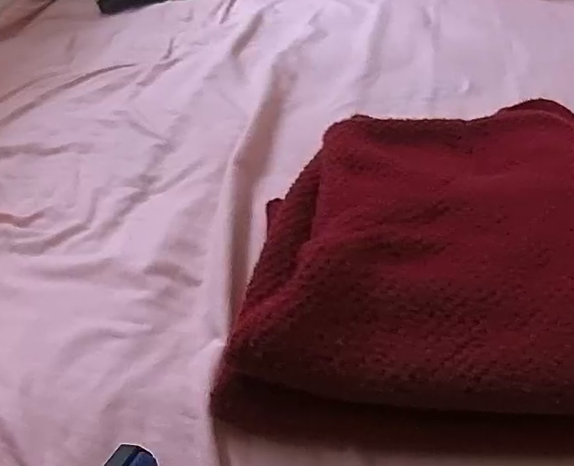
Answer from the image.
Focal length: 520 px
straight-line distance the point at (129, 437) to the dark red knit garment at pixel (459, 283):
21cm
range offset the pink bed sheet at pixel (55, 233) behind the dark red knit garment at pixel (459, 283):
17cm
the point at (172, 234) distance to camera:
41cm
camera range to the point at (275, 267):
30cm
the point at (129, 437) observed depth:
27cm
greater camera distance (the point at (299, 385), the point at (550, 37)):
the point at (550, 37)
